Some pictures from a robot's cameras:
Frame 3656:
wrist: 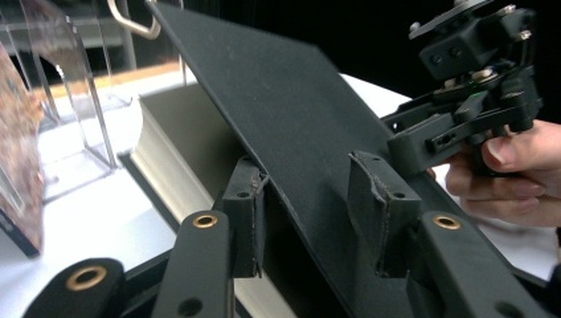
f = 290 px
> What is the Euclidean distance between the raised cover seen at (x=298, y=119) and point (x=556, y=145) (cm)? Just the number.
17.1
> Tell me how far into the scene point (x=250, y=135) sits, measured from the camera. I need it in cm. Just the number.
11.3
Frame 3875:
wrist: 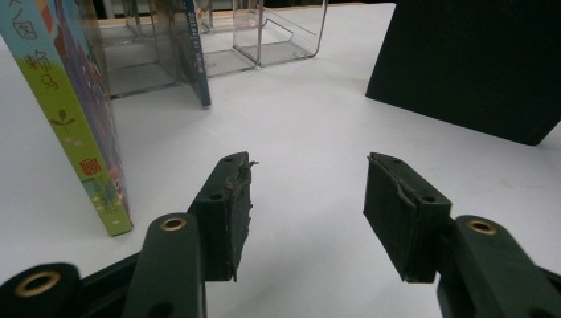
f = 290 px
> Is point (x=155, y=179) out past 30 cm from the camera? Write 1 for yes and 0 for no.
0
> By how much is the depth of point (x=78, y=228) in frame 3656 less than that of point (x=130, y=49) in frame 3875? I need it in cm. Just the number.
7.7
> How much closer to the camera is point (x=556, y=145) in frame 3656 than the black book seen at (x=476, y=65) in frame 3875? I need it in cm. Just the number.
3.5
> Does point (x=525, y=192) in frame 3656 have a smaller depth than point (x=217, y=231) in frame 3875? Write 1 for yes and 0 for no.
0
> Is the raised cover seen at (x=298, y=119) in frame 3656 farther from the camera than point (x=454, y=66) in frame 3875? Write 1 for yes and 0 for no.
0
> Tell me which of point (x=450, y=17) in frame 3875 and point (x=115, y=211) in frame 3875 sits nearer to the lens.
point (x=115, y=211) in frame 3875
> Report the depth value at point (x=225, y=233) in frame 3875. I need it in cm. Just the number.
7.3
